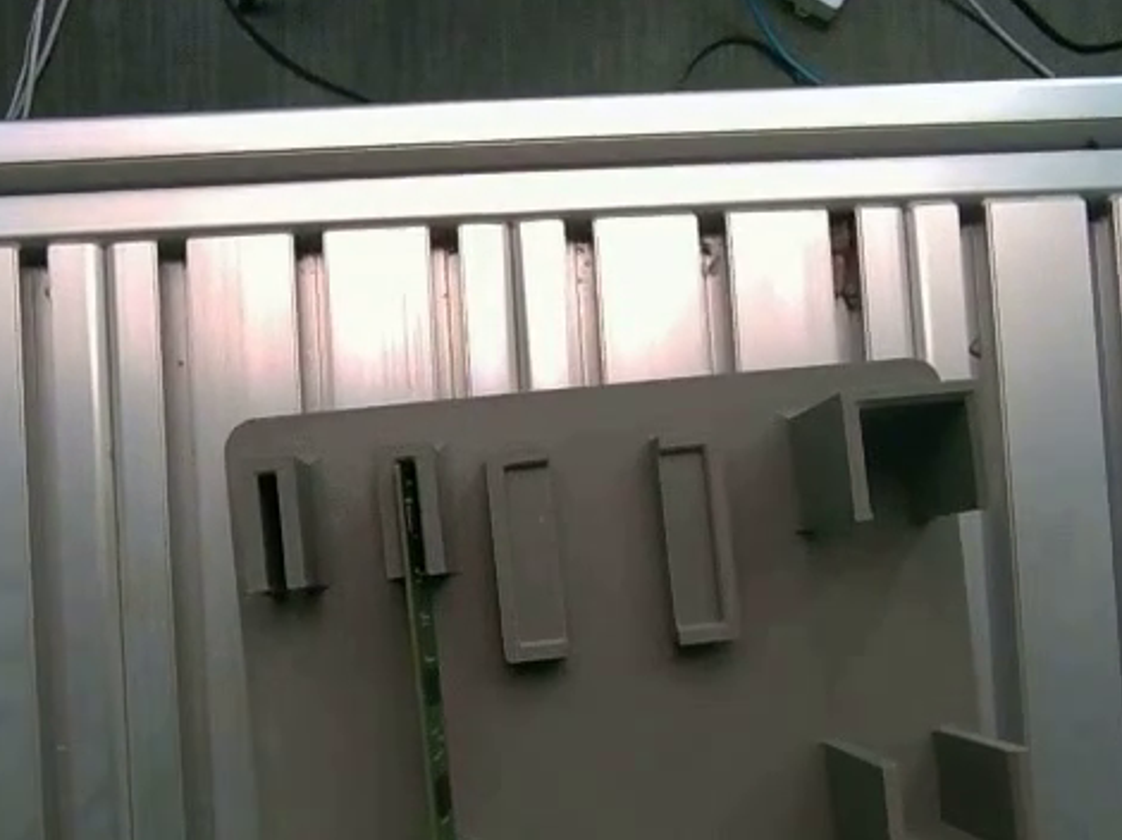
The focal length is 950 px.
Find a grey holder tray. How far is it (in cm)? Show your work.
Pixel: (672, 619)
Edges: (262, 782), (975, 714)
Span in pixels = sqrt((975 - 262)^2 + (782 - 714)^2) = 716 px
Physical span: about 20.3 cm
Depth = focal length * physical span / span in pixels = 950 * 20.3 / 716 = 26.9 cm
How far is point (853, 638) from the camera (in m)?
0.270
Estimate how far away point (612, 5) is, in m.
1.129
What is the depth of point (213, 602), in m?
0.272
